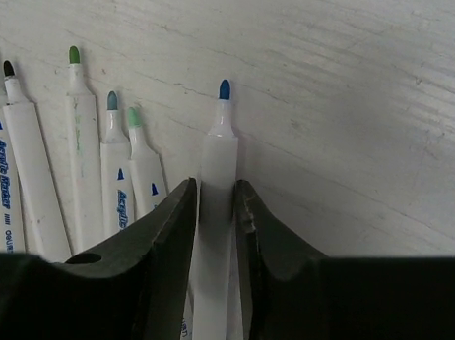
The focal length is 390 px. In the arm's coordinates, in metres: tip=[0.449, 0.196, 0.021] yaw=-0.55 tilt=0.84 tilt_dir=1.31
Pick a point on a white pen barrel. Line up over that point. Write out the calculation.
White pen barrel: at (44, 215)
Going straight down, the gripper lands at: (215, 190)
Error right in the image ≈ -0.080 m
Error up in the image ≈ -0.016 m
Image right, in the arm's axes = (cos(yaw), sin(yaw)) = (cos(-0.55), sin(-0.55)) = (0.853, -0.523)
Image up, in the arm's axes = (-sin(yaw), cos(yaw)) = (0.523, 0.853)
Move = error right × image right + error up × image up = -0.080 × (0.853, -0.523) + (-0.016) × (0.523, 0.853) = (-0.077, 0.028) m
New position = tip + move = (0.449, 0.196) + (-0.077, 0.028) = (0.372, 0.224) m
Distance to move = √((-0.077)² + 0.028²) = 0.082 m
Already lined up (within 0.02 m)? 0.082 ≥ 0.02, so no
